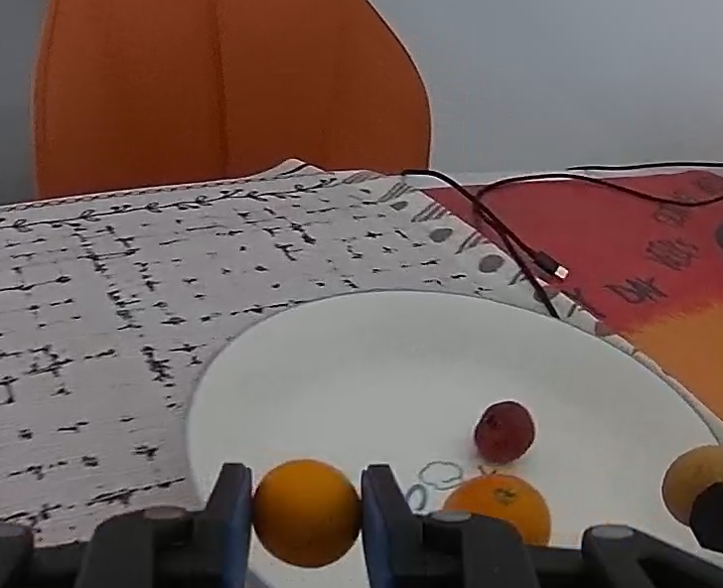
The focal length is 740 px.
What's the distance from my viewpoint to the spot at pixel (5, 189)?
about 158.7 centimeters
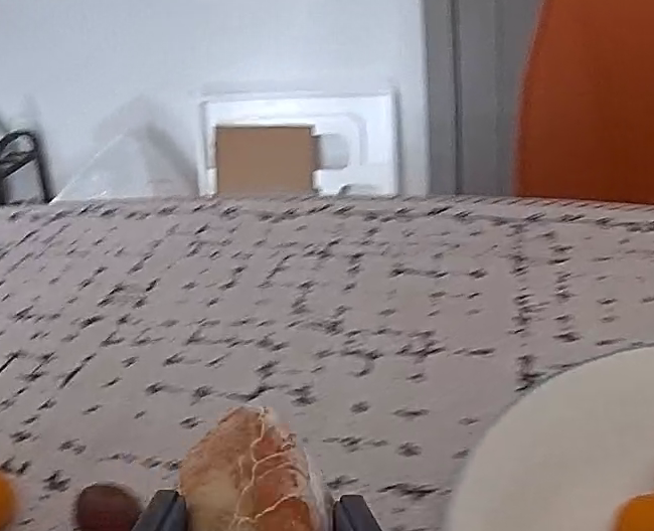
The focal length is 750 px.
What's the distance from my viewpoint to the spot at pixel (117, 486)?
about 24.3 centimeters
